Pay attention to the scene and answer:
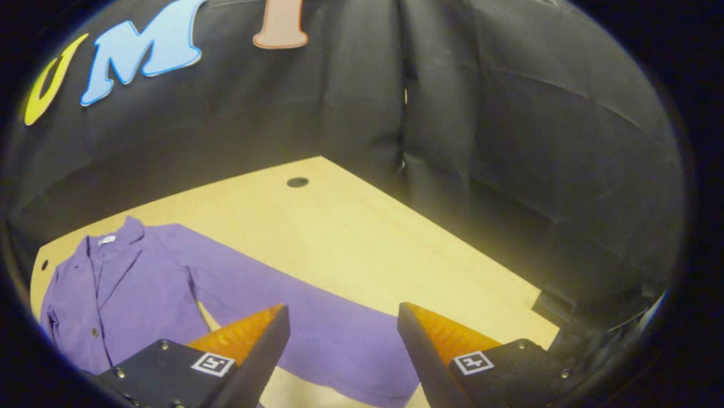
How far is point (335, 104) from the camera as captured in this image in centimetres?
58.1

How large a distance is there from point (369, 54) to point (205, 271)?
0.68 meters

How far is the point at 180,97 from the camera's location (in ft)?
1.14

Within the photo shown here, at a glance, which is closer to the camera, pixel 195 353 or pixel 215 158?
pixel 195 353

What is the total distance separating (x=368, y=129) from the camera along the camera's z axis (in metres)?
0.63

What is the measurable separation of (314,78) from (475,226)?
62.3 centimetres

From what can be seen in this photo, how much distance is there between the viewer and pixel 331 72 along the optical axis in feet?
1.73

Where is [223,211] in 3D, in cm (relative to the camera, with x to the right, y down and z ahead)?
(-27.0, 1.5, 39.5)

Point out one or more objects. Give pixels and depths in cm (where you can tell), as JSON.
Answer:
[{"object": "purple garment", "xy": [128, 289]}, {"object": "light wooden tabletop", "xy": [343, 231], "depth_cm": 36.6}]

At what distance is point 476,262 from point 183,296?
0.42m

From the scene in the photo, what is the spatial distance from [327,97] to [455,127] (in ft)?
1.16

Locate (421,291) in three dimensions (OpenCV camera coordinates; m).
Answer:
(0.078, 0.125, 0.268)

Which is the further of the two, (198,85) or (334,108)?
(334,108)

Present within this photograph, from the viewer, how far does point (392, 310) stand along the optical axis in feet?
0.79

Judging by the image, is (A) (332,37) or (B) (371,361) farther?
(A) (332,37)

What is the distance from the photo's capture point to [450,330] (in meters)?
0.10

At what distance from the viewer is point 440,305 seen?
248 millimetres

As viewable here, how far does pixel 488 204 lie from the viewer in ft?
1.74
